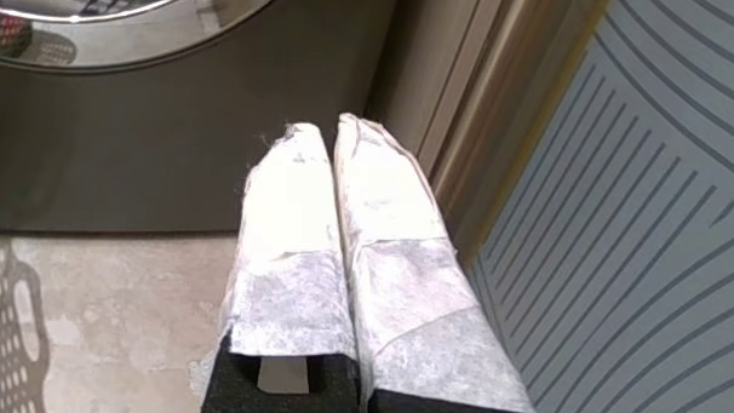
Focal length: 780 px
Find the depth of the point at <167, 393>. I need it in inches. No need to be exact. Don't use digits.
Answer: thirty-six inches
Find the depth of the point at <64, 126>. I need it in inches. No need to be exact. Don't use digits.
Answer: thirty-four inches
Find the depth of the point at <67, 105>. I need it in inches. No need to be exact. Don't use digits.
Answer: thirty-three inches
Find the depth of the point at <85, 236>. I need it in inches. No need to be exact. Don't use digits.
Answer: forty-one inches
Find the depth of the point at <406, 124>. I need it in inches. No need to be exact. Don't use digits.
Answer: thirty-eight inches
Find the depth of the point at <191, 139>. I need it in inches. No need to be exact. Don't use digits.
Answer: thirty-six inches
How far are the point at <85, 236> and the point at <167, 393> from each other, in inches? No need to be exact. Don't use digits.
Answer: ten inches
